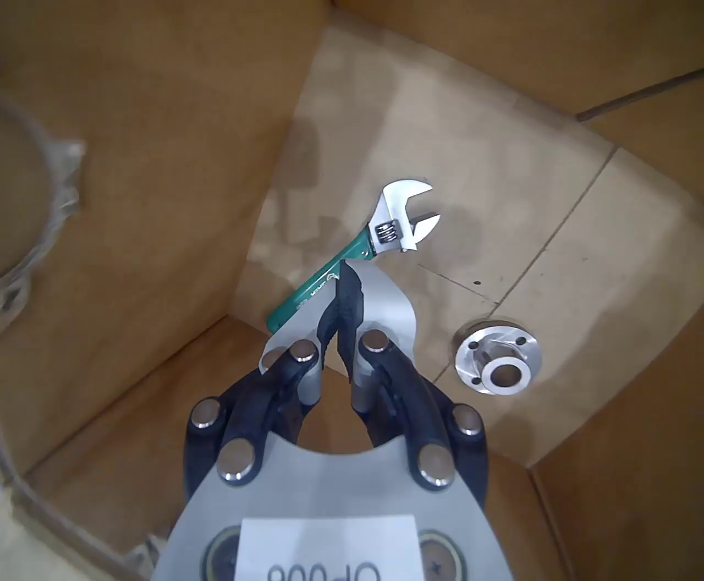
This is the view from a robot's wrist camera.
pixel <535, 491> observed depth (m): 0.19
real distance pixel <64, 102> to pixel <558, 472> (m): 0.33
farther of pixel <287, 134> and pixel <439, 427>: pixel <287, 134>
